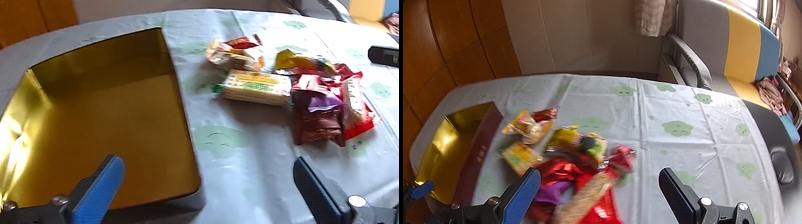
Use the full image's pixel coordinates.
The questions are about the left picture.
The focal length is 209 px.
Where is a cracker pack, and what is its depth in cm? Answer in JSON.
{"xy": [257, 86], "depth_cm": 26.5}
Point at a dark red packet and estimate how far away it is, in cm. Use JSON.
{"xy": [317, 130], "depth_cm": 21.9}
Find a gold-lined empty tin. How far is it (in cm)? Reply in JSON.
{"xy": [101, 116], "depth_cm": 26.2}
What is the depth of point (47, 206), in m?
0.06
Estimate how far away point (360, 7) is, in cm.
100.7
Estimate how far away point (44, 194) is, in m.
0.17
